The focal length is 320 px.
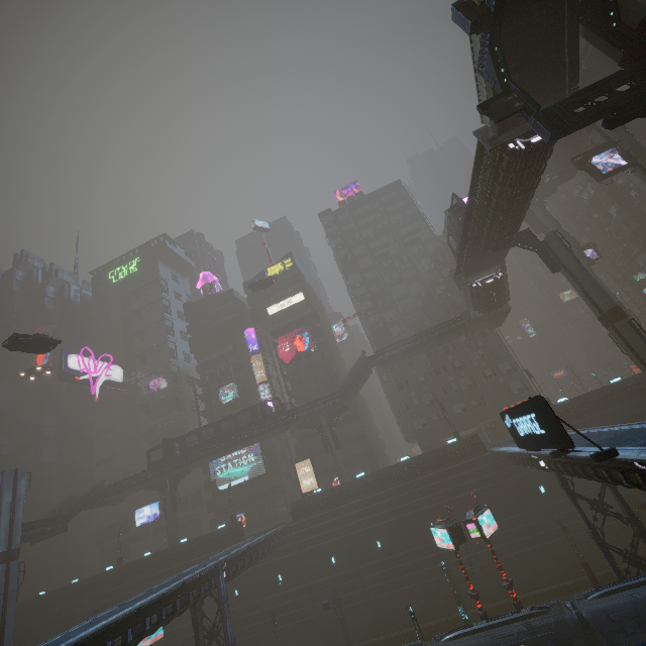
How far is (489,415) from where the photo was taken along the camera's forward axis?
46.2m

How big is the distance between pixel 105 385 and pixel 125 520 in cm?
2628

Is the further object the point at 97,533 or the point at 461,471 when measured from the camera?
the point at 97,533

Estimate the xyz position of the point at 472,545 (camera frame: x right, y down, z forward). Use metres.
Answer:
(15.18, 22.55, 32.72)

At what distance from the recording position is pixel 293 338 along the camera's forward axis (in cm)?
5688

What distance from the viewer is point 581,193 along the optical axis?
60.6 metres

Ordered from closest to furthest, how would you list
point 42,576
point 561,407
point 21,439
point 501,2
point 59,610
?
point 501,2 → point 561,407 → point 59,610 → point 42,576 → point 21,439

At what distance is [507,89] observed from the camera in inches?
646

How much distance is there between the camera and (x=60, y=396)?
76062 millimetres

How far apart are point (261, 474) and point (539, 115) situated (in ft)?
176

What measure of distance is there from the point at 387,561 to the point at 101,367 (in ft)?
212

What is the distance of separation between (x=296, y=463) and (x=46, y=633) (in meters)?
39.2

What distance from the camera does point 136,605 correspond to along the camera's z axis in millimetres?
19344

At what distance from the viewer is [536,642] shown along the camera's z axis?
17875 millimetres

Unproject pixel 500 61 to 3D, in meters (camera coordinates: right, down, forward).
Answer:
(8.81, -13.03, 16.06)

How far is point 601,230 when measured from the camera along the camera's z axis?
6197 cm

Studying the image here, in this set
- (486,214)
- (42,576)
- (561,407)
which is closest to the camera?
(486,214)

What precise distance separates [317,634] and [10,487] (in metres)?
36.8

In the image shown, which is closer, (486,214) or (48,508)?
(486,214)

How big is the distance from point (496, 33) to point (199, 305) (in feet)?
208

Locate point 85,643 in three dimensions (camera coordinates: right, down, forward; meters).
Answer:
(-11.88, 16.01, 16.14)

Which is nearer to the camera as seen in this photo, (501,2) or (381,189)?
(501,2)

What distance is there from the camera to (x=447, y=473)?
35.5 m
